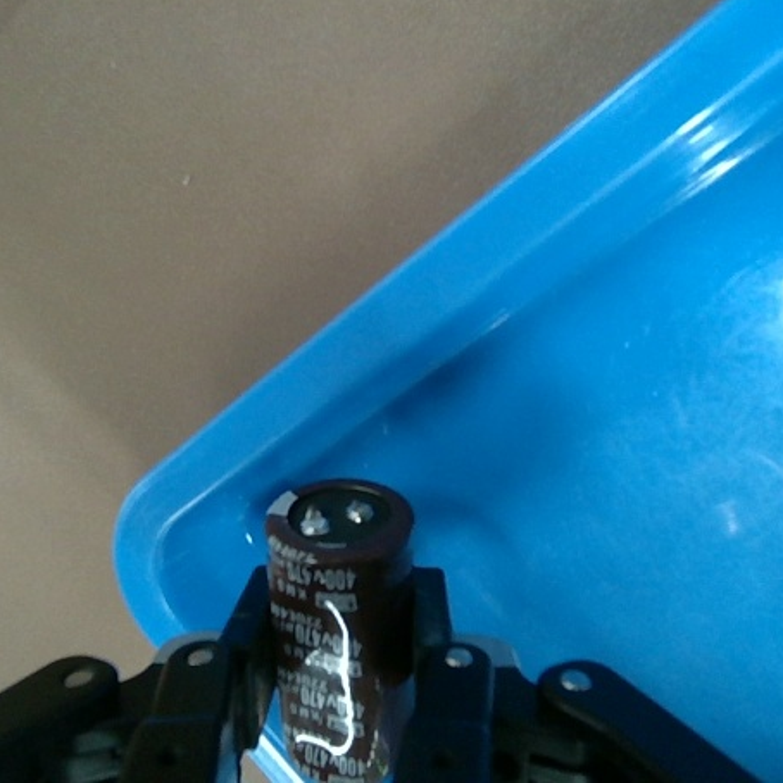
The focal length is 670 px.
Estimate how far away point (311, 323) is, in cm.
16.9
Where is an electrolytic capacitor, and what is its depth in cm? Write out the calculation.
Location: (338, 533)
Edge pixels: (276, 632), (409, 632)
Apparent size = 409 - 276 = 133 px
Real size ~ 2.7 cm
Depth = focal length * real size / apparent size = 670 * 2.7 / 133 = 13.6 cm
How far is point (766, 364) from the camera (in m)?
0.141
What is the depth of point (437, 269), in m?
0.124
